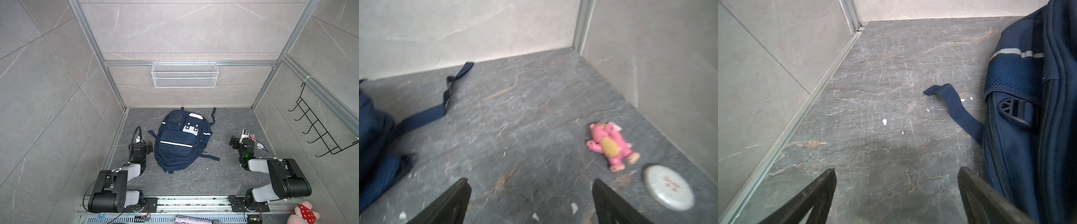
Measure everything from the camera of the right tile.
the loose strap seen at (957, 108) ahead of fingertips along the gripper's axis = 10.7 centimeters
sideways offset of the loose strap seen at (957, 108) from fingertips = 9.4 centimeters to the right
